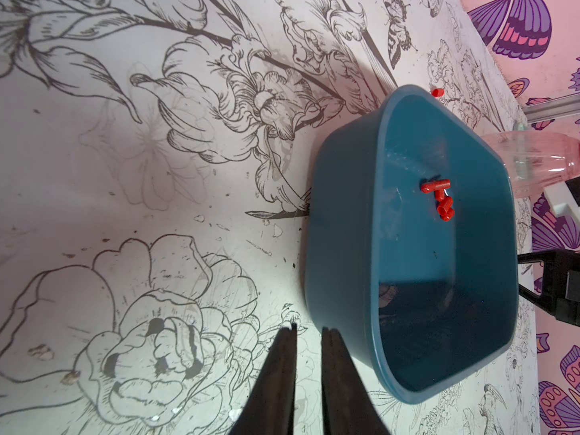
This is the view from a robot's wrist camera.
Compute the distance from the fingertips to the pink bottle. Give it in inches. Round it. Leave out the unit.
14

